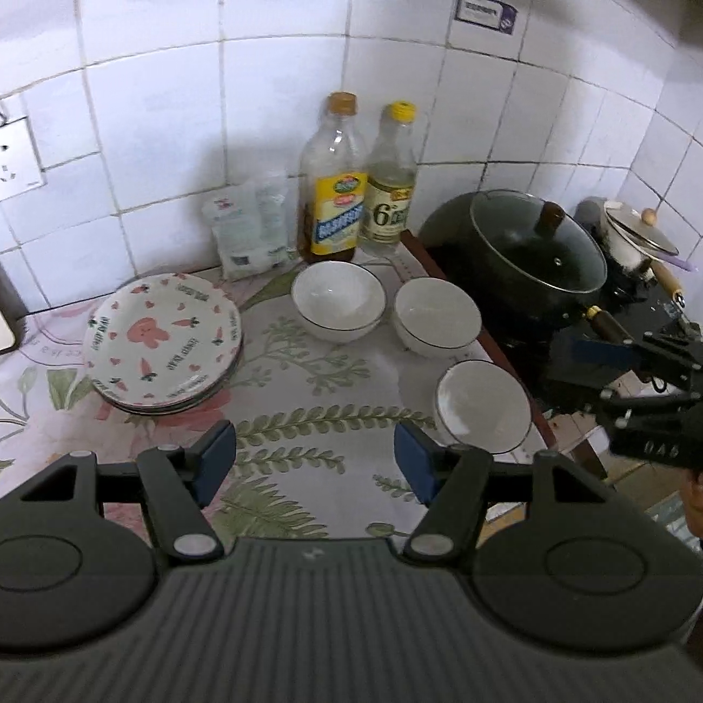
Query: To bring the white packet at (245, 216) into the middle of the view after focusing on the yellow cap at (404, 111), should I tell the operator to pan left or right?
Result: left
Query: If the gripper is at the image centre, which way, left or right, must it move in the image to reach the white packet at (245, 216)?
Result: left
